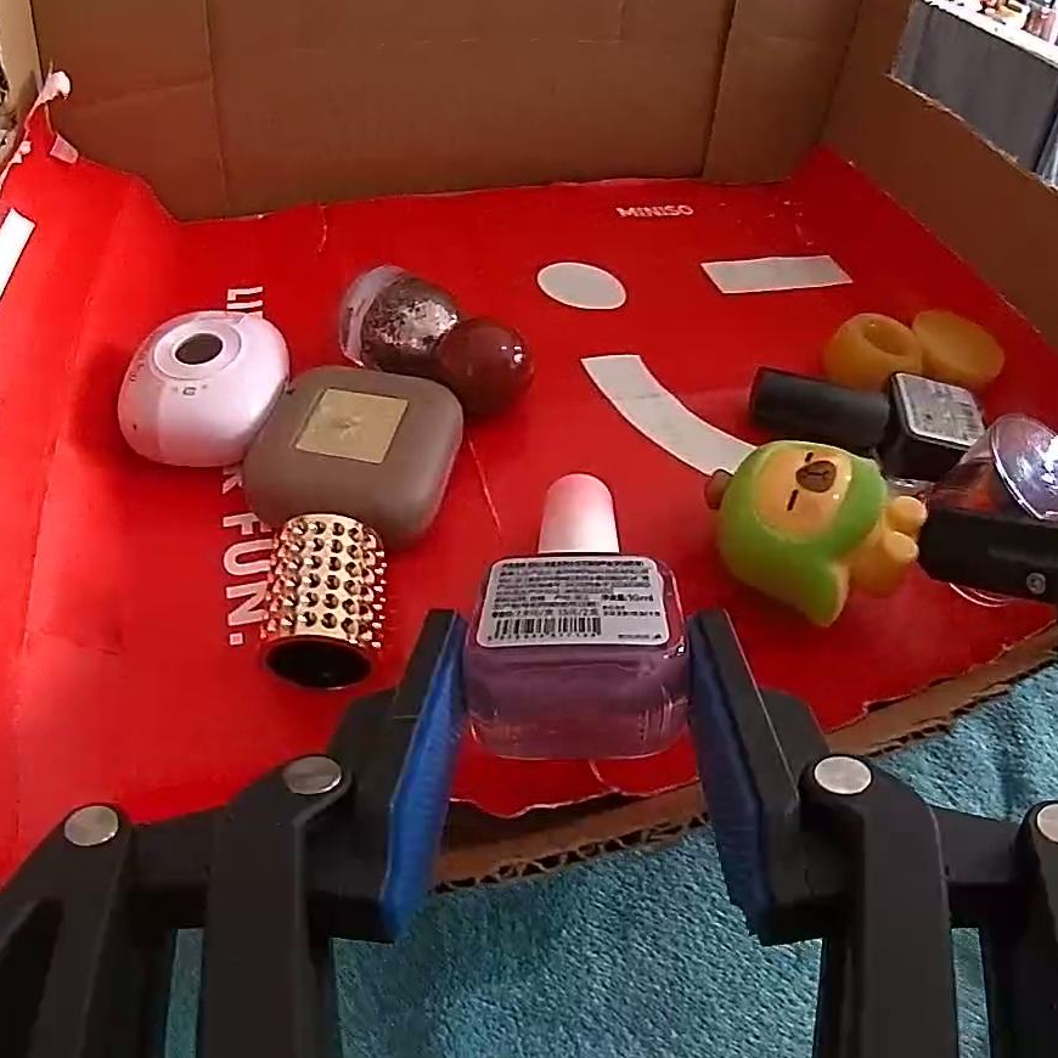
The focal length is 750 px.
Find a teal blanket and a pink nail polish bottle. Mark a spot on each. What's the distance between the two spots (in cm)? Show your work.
Teal blanket: at (575, 1056), depth ~ 10.3 cm
Pink nail polish bottle: at (575, 660), depth ~ 10.4 cm
Offset across the image ~ 8.1 cm
Depth offset = 10.4 - 10.3 = 0.1 cm
Distance = sqrt(offset across the image**2 + depth offset**2) = sqrt(8.1**2 + 0.1**2) = 8.1 cm
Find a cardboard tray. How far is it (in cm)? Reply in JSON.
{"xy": [264, 45], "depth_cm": 23.4}
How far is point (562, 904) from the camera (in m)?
0.12
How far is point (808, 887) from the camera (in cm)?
6.4
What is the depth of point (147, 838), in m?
0.07
